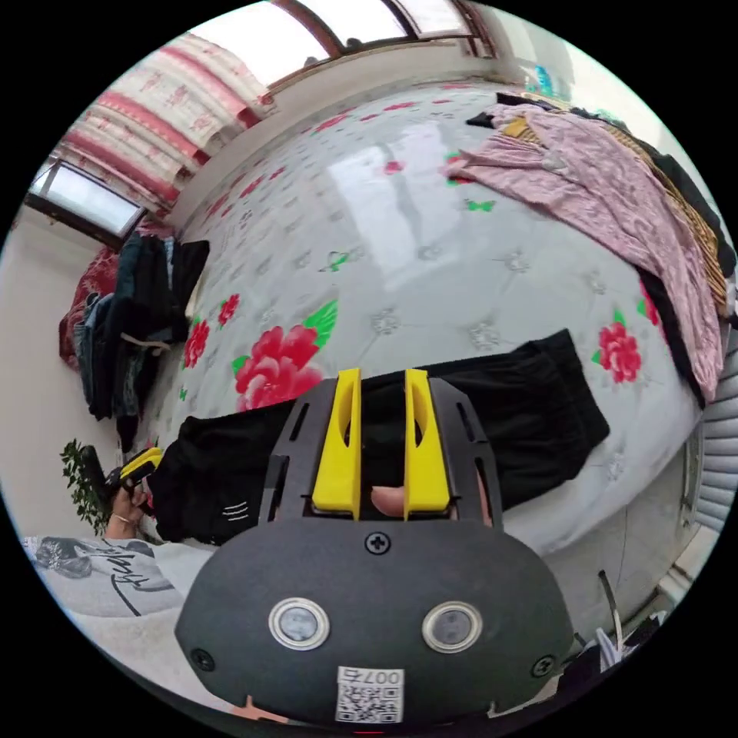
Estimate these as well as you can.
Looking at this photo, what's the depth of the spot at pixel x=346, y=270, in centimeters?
The spot at pixel x=346, y=270 sits about 28.8 cm away.
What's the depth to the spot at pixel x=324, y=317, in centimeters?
Approximately 28.2 cm.
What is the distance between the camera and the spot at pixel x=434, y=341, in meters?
0.221 m.
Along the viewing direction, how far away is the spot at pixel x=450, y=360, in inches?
Around 8.3 in.
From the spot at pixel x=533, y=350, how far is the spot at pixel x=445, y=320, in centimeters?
Around 9.7 cm, point to point.
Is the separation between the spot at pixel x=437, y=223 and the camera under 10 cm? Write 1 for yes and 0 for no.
0
